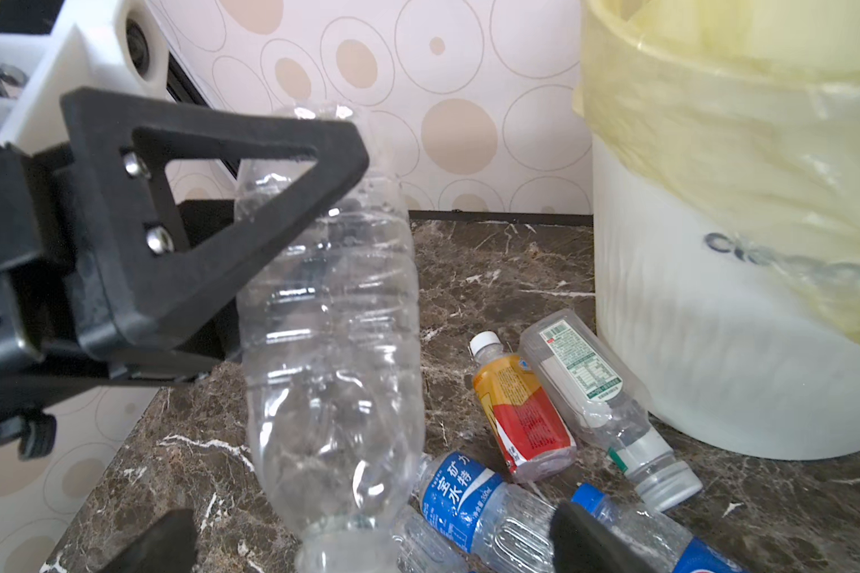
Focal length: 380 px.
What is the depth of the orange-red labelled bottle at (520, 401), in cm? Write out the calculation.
True size: about 5.4 cm
Edges: (486, 417), (544, 391)
Size in the image = sqrt((544 - 486)^2 + (417 - 391)^2) = 64 px
Depth = focal length * true size / size in the image = 380 * 5.4 / 64 = 32.1 cm
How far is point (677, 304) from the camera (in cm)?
21.5
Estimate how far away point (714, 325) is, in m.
0.206
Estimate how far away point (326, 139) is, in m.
0.113
